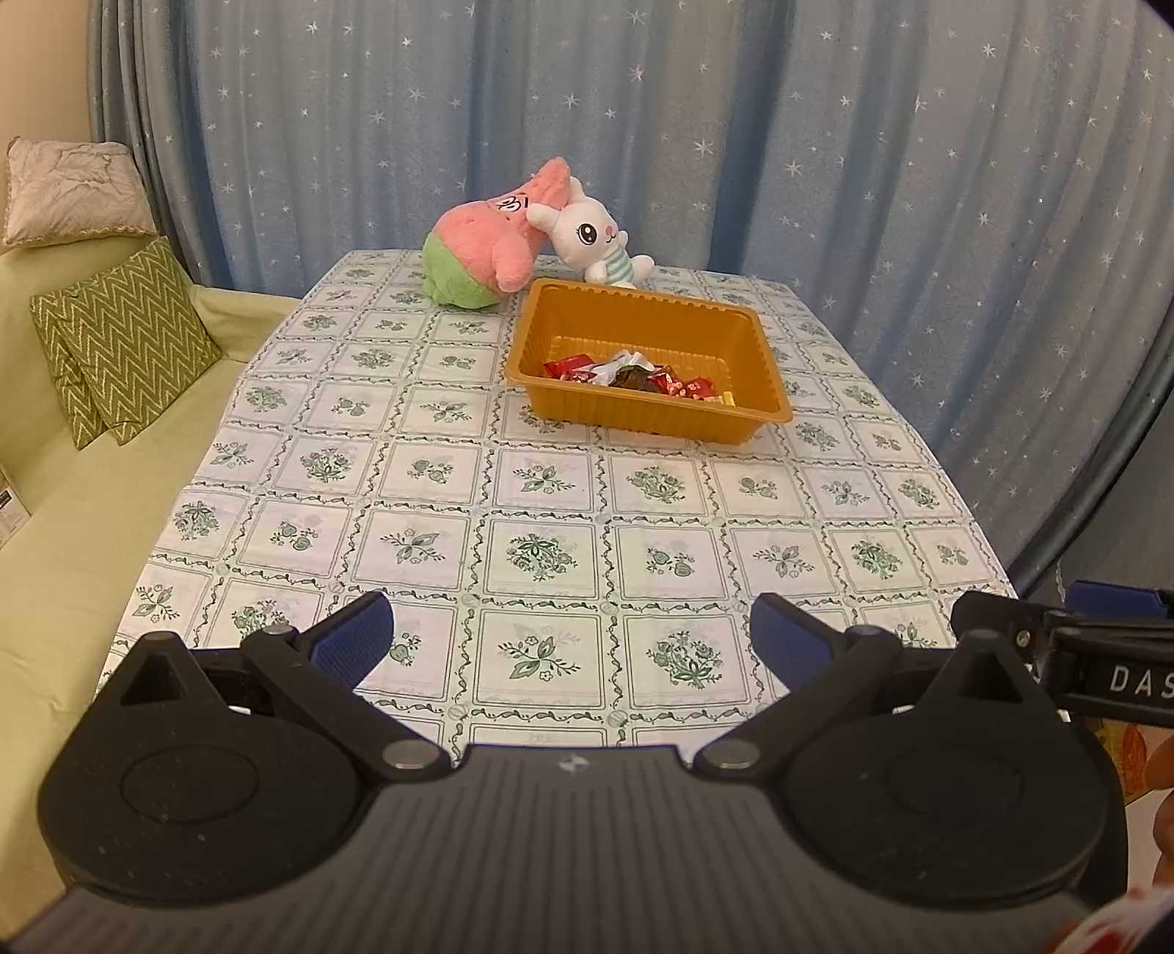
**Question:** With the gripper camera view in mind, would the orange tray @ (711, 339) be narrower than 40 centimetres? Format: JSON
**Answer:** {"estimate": true}

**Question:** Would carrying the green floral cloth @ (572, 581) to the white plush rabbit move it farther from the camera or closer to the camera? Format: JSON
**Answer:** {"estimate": "farther"}

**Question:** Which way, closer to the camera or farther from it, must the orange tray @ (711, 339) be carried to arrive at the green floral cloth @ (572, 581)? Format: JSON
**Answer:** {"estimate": "closer"}

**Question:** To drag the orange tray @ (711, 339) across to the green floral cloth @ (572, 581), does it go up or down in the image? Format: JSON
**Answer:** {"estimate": "down"}

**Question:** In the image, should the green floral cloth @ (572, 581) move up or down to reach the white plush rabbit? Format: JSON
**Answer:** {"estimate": "up"}

